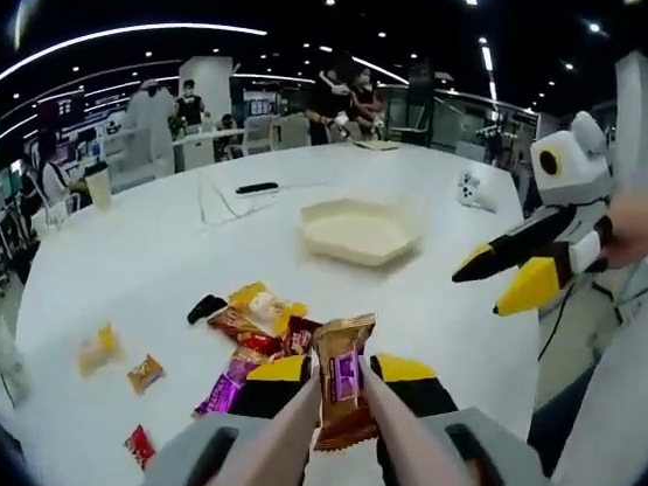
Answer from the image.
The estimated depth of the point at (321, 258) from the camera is 15 in.
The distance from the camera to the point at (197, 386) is 7 in.
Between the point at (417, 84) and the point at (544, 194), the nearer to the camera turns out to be the point at (544, 194).
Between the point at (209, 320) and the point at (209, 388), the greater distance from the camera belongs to the point at (209, 320).
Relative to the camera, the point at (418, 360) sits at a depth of 9 in.
